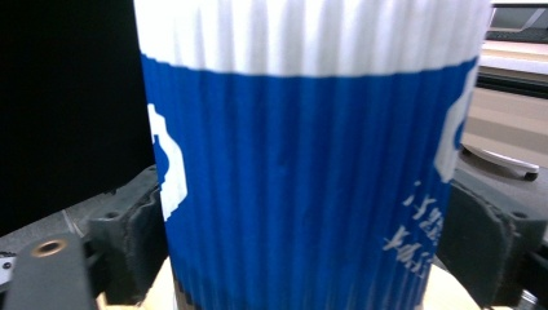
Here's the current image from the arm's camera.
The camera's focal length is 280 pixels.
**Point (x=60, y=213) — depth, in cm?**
Approximately 133 cm

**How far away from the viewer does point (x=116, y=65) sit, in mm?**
Approximately 1132 mm

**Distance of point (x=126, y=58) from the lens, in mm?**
Approximately 1144 mm

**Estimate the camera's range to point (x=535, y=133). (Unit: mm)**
Approximately 1140 mm

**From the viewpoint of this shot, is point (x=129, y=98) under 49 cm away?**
Nope

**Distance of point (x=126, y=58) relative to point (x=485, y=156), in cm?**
Approximately 206 cm

